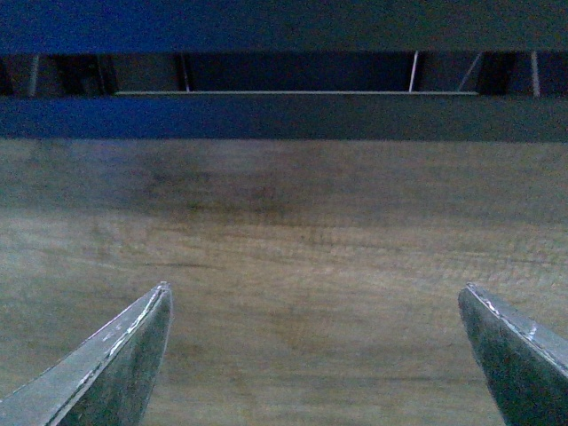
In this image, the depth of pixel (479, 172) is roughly 0.213 meters.
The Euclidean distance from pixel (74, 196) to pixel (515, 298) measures 0.318 meters.
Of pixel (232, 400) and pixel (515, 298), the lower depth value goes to pixel (515, 298).
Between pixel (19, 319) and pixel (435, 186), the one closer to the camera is pixel (435, 186).
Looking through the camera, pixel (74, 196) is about 0.235 meters away.
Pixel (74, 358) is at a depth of 0.069 meters.
